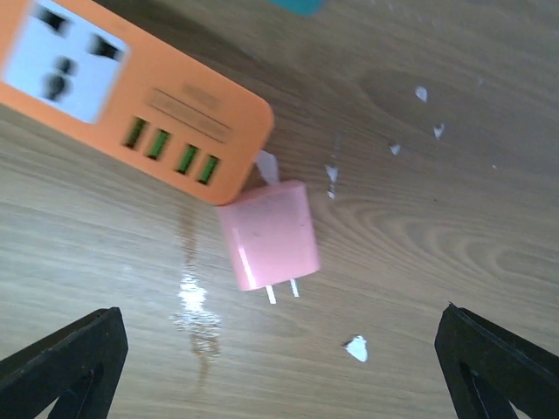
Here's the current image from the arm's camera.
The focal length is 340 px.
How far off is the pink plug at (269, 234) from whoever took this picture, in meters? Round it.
0.15

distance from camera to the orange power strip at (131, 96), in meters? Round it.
0.13

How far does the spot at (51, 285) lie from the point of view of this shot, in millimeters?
168

